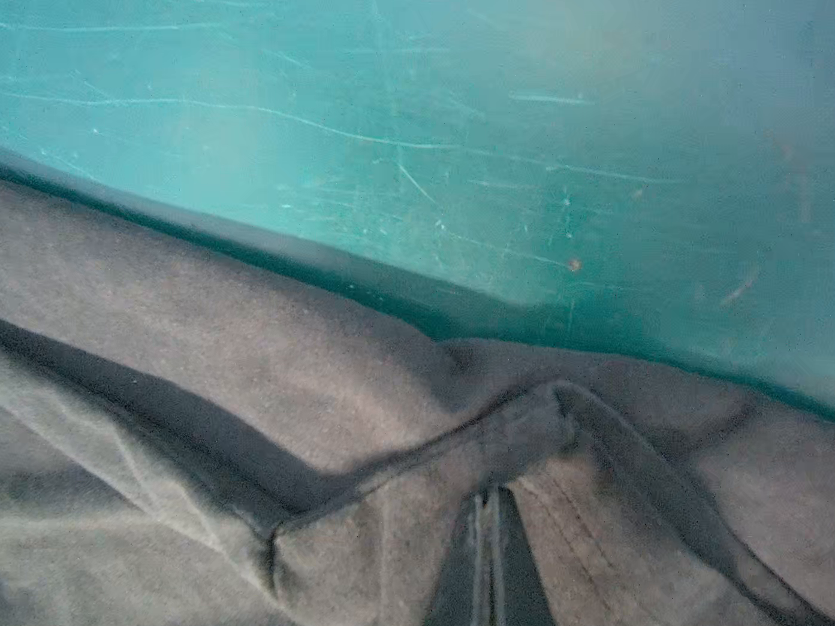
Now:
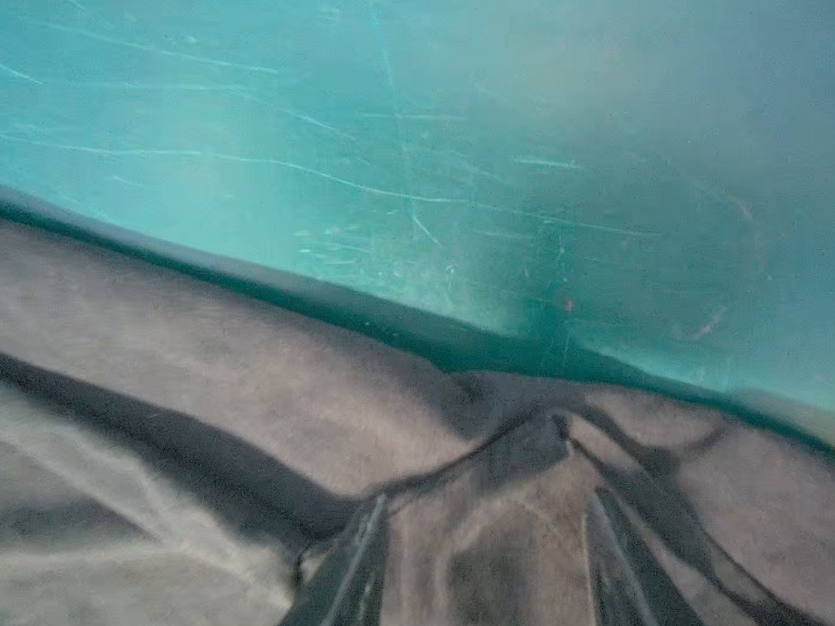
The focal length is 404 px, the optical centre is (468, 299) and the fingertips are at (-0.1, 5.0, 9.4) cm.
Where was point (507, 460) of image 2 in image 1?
[501, 436]
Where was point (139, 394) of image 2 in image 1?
[118, 358]
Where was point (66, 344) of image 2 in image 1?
[46, 305]
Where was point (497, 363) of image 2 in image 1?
[492, 330]
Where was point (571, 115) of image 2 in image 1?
[578, 42]
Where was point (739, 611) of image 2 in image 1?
[768, 620]
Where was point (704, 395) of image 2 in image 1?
[730, 370]
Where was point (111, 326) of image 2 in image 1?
[88, 286]
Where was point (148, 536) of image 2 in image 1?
[131, 504]
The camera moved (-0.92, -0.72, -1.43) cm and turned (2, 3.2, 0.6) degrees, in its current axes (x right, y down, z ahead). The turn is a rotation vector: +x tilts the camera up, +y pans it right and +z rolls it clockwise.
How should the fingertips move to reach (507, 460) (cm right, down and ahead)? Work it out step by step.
In image 1: (501, 436)
Lens distortion: small
Without the rotation = (501, 436) rotated by (-2, -3.2, -0.6) degrees = (480, 451)
Parallax in x = 480 - 507 = -27 px
Pixels from centre = 480 - 468 = 12 px
Depth = (focal length * move right - pixels from centre * move ahead) / parallax = (404 * (-0.92) - 12 * (-1.43)) / (-27) = (-371.68 - (-17.16)) / (-27) = -354.52 / (-27) = 13.1 cm
Right of the camera: about 1.3 cm
Down from the camera: about 4.9 cm
From the fingertips = (right, down, depth) - fingertips = (1.3, 4.9, 13.1) - (-0.1, 5.0, 9.4) = (1.4, -0.1, 3.7) cm
Would the fingertips close on that exact spot? no
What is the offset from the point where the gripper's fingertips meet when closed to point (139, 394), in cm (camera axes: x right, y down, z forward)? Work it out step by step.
In image 1: (118, 358)
Lens distortion: small
Without the rotation = (118, 358) rotated by (-2, -3.2, -0.6) degrees = (75, 380)
Parallax in x = 75 - 139 = -64 px
Pixels from centre = 75 - 468 = -393 px
Depth = (focal length * move right - pixels from centre * move ahead) / parallax = (404 * (-0.92) - (-393) * (-1.43)) / (-64) = (-371.68 - 561.99) / (-64) = -933.67 / (-64) = 14.6 cm
Right of the camera: about -11.9 cm
Down from the camera: about 3.2 cm
From the fingertips = (right, down, depth) - fingertips = (-11.9, 3.2, 14.6) - (-0.1, 5.0, 9.4) = (-11.8, -1.8, 5.2) cm
Would the fingertips close on that exact spot? no
